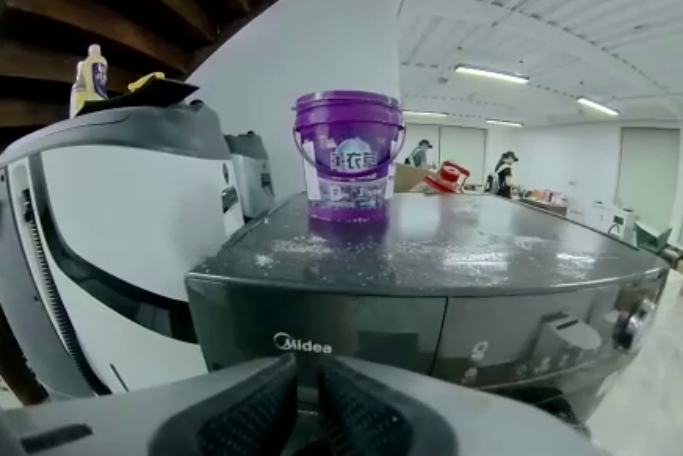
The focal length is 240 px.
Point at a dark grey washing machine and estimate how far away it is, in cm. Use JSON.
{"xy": [498, 295], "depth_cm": 13.9}
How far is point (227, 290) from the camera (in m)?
0.18
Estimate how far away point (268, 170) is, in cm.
131.1
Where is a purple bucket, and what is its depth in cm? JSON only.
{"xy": [348, 133], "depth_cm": 28.8}
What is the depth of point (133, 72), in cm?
106.1
